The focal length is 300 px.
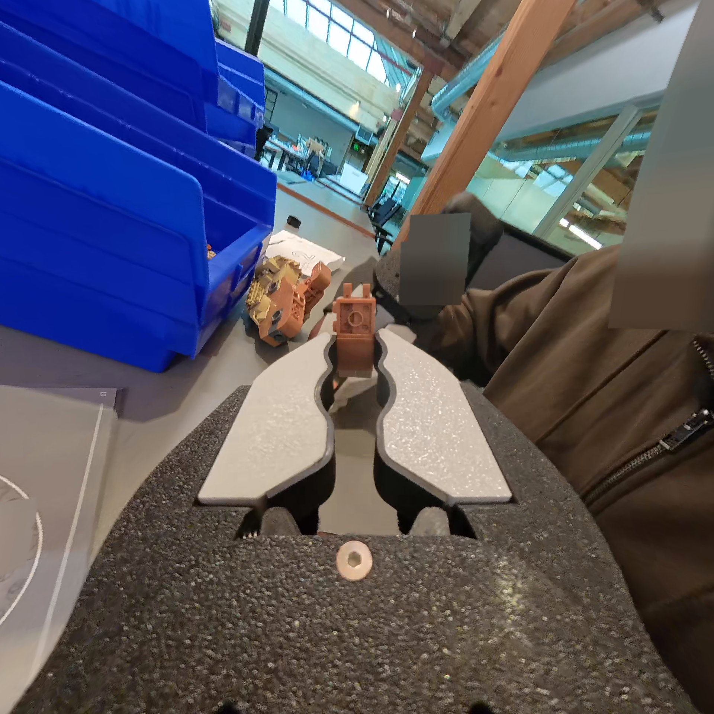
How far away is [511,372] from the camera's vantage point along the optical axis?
1.219 ft

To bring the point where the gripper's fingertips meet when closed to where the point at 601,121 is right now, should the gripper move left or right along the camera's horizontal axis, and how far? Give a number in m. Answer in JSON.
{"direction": "right", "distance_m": 2.555}

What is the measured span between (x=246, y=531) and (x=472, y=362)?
1.521 ft

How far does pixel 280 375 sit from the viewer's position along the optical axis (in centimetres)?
9.9

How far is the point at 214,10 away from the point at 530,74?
582.0 centimetres

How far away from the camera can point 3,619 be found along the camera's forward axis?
8.7cm

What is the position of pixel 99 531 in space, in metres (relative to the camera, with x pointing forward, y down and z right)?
(0.126, 0.073, -0.108)

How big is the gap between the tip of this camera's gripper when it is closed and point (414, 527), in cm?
9.7

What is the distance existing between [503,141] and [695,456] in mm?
5581

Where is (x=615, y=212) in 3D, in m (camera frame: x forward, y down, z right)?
(3.770, -1.823, 3.255)

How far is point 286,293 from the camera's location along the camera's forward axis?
0.277 m

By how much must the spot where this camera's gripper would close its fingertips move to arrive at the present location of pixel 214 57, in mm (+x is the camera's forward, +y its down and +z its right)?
(129, -264, -129)

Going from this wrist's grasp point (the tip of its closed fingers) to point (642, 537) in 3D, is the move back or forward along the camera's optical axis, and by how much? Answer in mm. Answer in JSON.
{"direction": "forward", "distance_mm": 57}

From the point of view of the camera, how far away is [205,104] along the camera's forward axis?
12.68 inches

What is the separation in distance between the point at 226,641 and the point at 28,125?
190 mm

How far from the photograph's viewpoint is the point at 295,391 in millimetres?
92

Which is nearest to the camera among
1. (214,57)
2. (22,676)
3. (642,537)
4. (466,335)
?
(22,676)

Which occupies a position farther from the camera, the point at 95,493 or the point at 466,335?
the point at 466,335

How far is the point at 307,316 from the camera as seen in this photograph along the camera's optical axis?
317 mm

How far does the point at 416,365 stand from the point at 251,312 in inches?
8.85

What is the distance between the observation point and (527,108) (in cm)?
390.3

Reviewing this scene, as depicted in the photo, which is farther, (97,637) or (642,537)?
(642,537)

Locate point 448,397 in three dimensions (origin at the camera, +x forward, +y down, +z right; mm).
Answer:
(90, 12, 27)

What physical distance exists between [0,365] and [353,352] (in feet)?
0.627

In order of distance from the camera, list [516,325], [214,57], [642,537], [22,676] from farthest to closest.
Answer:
[516,325] → [214,57] → [642,537] → [22,676]

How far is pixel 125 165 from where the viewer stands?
0.422ft

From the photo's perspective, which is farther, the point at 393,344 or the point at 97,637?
the point at 393,344
